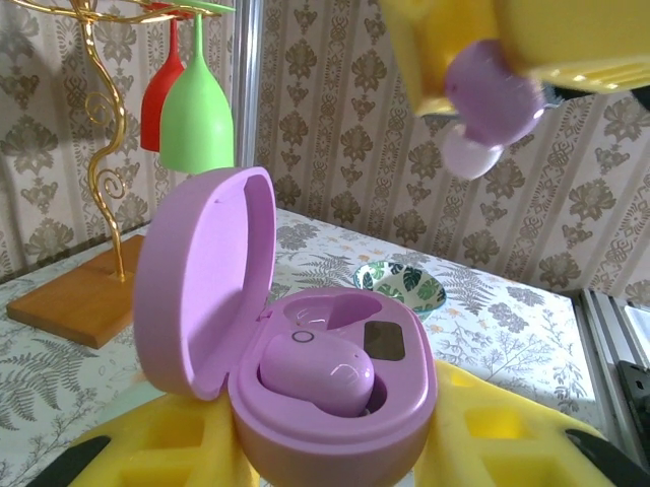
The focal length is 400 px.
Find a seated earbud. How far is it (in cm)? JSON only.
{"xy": [315, 373], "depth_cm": 6.6}
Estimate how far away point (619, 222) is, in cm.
64.7
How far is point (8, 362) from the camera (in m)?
0.387
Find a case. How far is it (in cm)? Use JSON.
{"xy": [335, 416], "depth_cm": 6.2}
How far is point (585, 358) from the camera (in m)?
0.527
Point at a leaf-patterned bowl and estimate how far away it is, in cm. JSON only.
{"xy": [399, 287], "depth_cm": 56.9}
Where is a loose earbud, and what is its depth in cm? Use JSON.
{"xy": [493, 101], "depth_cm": 7.3}
